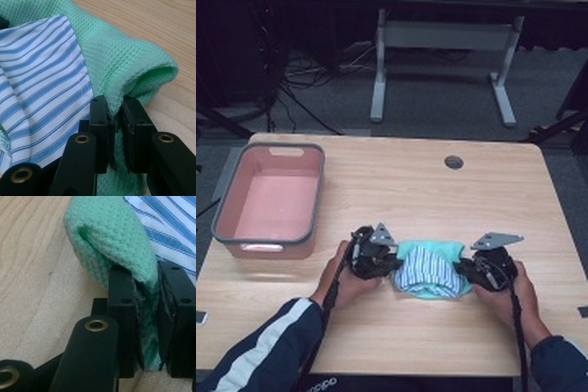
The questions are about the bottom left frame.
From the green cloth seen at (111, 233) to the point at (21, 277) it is 0.05 m.
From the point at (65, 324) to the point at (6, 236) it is 0.05 m.
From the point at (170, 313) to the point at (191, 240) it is 0.05 m.
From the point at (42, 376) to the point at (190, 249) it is 0.08 m.
